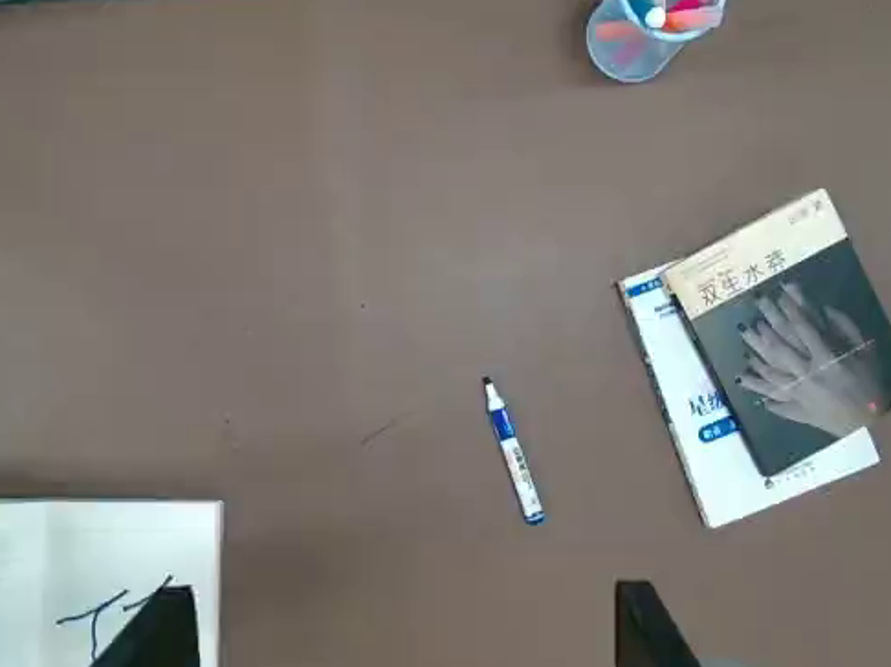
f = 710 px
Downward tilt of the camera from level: 86°
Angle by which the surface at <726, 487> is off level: 2°
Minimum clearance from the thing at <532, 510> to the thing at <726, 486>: 13 cm
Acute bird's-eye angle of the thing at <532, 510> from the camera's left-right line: 71°
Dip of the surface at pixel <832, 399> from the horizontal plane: 2°
